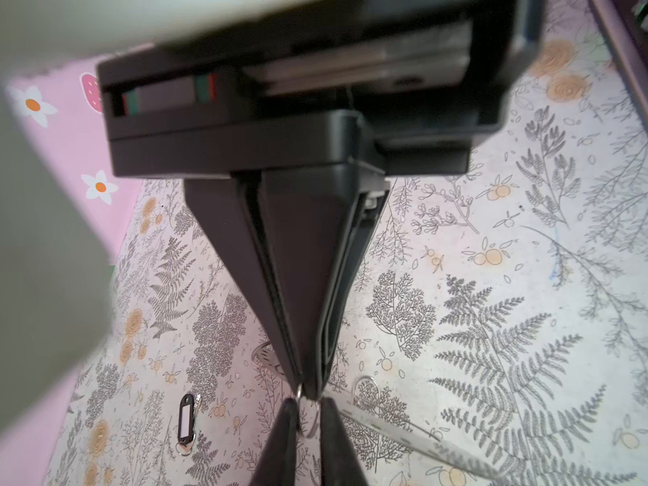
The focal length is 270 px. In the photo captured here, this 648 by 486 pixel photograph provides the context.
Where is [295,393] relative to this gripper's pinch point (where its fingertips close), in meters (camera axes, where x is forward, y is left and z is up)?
(0.004, 0.005, 0.004)

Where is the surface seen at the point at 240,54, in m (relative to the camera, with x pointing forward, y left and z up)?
(0.058, 0.018, 0.037)

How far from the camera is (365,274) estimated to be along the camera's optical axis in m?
0.273

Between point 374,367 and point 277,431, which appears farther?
point 374,367

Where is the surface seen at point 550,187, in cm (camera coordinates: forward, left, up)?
(23.3, -18.4, 4.1)

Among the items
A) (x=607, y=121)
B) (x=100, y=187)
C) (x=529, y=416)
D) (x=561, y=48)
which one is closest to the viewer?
(x=529, y=416)

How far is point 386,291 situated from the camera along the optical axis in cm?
25.7

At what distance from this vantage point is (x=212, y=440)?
275mm

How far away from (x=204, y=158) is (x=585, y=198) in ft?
0.910

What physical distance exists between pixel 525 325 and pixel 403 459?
0.130 meters

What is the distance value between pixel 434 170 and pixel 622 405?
201 millimetres

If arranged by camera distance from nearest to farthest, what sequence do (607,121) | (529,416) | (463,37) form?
(463,37), (529,416), (607,121)

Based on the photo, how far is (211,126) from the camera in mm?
62

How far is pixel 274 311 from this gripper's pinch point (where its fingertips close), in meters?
0.039

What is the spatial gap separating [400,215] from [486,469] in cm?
19.7

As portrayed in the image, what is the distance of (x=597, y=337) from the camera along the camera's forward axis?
0.187 m

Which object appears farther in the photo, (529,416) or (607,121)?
(607,121)

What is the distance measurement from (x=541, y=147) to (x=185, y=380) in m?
0.436

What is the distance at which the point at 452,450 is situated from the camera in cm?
19.4

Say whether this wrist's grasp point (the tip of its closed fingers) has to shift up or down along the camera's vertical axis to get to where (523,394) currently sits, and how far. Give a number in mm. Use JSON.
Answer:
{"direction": "down", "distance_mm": 43}

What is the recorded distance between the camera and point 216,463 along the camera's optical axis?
0.264 metres

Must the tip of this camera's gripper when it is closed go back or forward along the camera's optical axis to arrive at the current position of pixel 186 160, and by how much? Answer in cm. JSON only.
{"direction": "back", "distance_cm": 2.6}

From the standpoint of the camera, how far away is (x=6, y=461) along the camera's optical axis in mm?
359

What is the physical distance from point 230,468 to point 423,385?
0.204 m

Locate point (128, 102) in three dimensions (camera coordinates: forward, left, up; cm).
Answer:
(6.9, 5.1, 3.4)

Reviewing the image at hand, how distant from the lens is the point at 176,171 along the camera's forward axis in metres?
0.067

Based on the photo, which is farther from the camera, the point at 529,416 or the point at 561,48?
the point at 561,48
